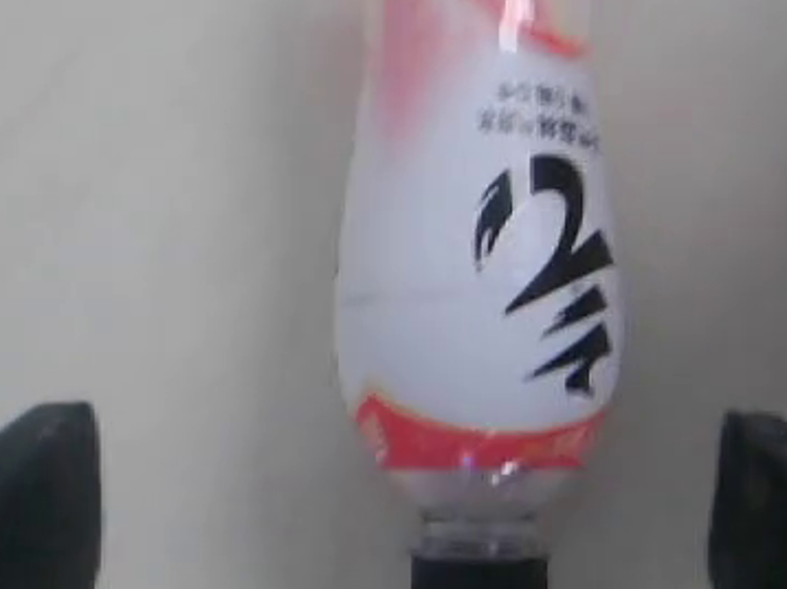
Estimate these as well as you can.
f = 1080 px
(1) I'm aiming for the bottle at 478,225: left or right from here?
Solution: right
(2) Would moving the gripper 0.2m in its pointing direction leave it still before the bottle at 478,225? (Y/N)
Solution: N.
